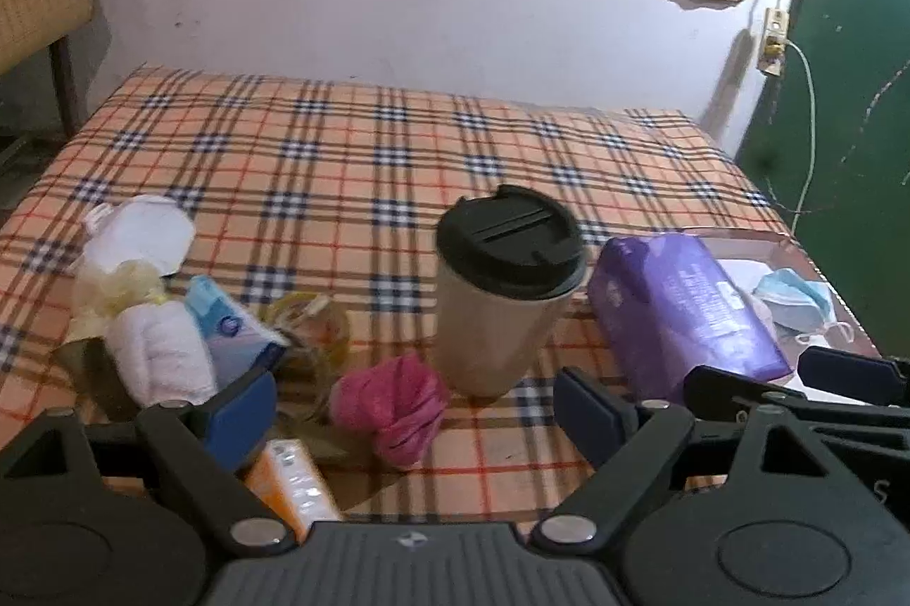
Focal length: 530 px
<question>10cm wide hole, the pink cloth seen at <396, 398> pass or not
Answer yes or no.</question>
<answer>yes</answer>
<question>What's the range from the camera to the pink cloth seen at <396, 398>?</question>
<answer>~25.5cm</answer>
